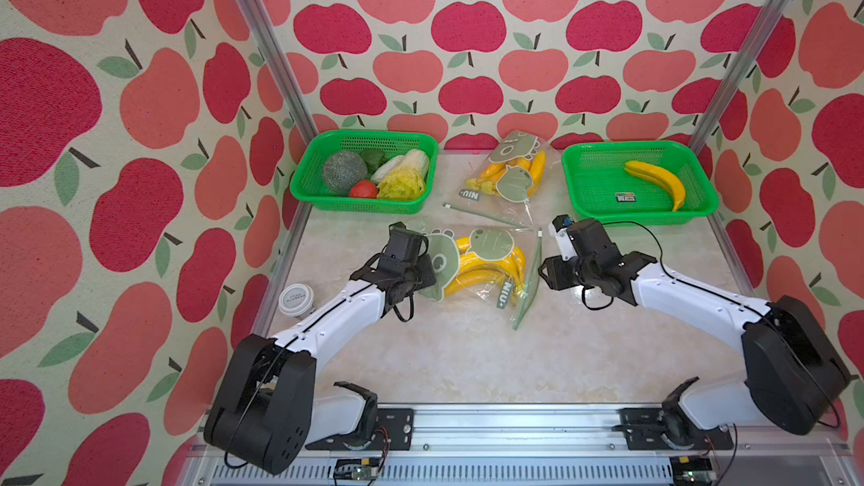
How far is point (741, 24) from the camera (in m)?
0.953
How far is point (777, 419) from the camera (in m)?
0.457
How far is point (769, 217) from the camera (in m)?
0.930
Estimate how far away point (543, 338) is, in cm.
87.3
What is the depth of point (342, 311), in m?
0.540
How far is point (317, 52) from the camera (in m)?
1.010
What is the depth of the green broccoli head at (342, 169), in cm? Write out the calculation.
Physical size ≈ 10.4 cm
Edge pixels: (329, 155), (356, 183)
Size in the image = √((356 − 329)² + (183 − 155)²) = 39 px
Focal length ≈ 390 px
Distance = focal length × physical size ÷ size in the image = 390 × 10.4 ÷ 39 = 104.0 cm
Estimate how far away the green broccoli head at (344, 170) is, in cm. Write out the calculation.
Physical size ≈ 11.4 cm
Edge pixels: (329, 185), (359, 154)
Size in the image = √((359 − 329)² + (185 − 154)²) = 43 px
Distance = focal length × physical size ÷ size in the image = 390 × 11.4 ÷ 43 = 103.4 cm
